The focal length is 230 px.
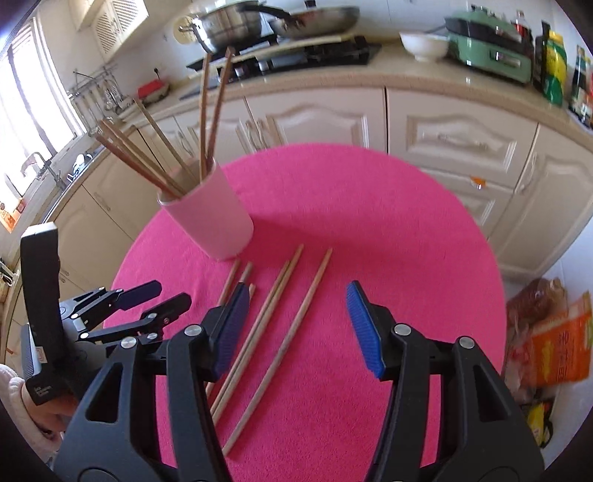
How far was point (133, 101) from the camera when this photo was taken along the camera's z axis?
113.3 cm

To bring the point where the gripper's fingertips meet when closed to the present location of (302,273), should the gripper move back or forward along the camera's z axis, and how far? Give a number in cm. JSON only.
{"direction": "forward", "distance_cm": 11.5}

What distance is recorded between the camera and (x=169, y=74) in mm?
1230

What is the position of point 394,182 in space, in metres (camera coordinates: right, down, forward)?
(0.134, -0.064, 0.297)

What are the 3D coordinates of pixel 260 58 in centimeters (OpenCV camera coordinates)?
(-12.4, -56.3, 59.7)

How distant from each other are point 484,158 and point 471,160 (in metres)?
0.037

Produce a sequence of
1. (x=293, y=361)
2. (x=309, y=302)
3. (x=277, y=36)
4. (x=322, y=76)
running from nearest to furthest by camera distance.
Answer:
(x=293, y=361)
(x=309, y=302)
(x=322, y=76)
(x=277, y=36)

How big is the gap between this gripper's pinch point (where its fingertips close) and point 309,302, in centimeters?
9.9

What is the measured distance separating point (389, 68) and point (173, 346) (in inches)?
23.55

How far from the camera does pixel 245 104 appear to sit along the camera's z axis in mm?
614

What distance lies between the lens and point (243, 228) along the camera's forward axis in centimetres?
27.7

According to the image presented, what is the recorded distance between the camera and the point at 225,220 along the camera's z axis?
0.249 meters

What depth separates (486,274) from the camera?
0.600ft

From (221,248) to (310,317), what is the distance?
0.136 meters

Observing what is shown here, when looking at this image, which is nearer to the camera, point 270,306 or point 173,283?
point 270,306

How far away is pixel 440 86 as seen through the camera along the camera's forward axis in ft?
1.138

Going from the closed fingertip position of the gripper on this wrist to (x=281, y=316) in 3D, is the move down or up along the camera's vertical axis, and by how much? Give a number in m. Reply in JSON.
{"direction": "down", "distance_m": 0.053}

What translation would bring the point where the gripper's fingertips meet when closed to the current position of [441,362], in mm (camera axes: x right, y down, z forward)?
(52, 13, -68)

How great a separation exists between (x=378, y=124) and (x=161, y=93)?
1.569 m

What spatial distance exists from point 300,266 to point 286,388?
0.433 ft

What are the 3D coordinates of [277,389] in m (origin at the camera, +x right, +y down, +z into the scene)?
(-0.019, 0.147, 0.171)

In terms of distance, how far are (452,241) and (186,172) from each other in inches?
12.91

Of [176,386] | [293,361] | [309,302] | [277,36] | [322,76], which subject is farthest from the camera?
[277,36]

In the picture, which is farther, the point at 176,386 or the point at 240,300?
the point at 240,300

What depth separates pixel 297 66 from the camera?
56.2cm

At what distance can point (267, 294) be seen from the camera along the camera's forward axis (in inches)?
9.35

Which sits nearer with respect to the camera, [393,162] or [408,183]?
[408,183]
